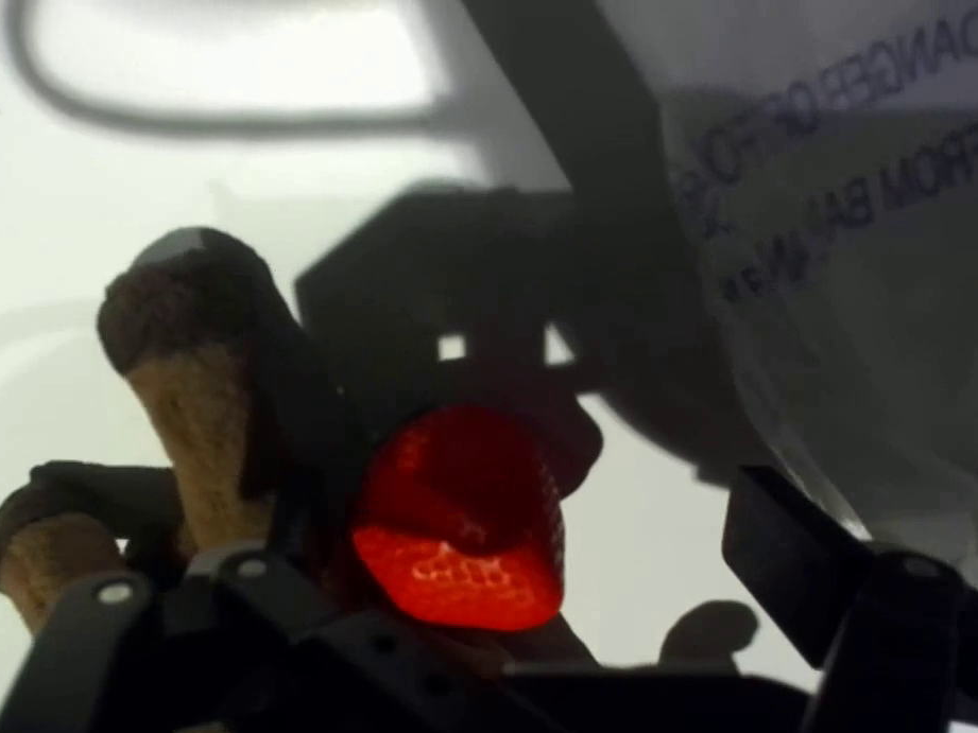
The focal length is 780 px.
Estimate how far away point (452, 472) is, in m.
0.148
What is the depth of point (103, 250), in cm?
16.5
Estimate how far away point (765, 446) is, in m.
0.169
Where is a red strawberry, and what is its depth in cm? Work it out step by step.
Position in the image: (457, 523)
Endpoints: (457, 406), (457, 626)
Size in the image = 626 - 406 = 220 px
Physical size ≈ 4.3 cm
Distance from the camera = focal length * physical size / size in the image = 780 * 4.3 / 220 = 15.2 cm
